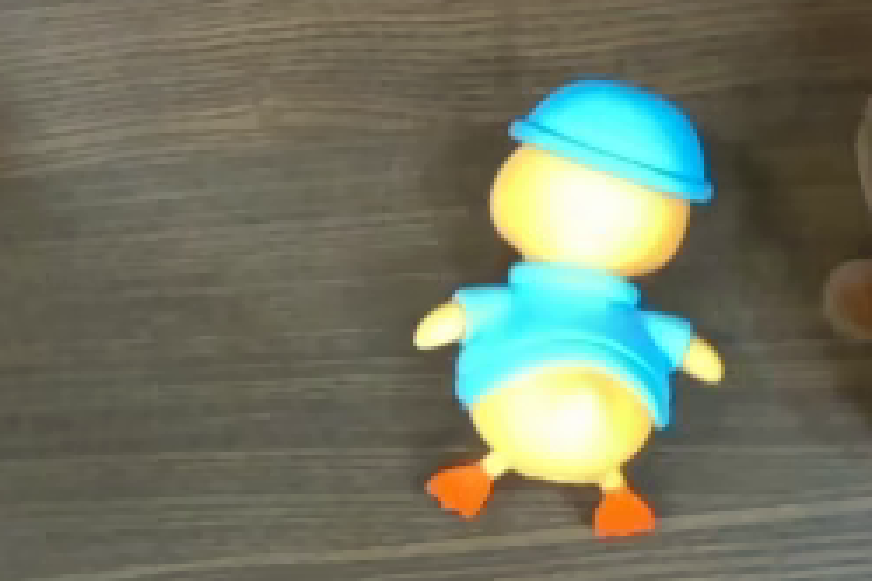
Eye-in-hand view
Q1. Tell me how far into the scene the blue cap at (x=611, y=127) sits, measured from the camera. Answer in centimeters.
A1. 28.0 centimeters.

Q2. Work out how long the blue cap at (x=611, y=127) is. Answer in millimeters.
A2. 42 millimeters.

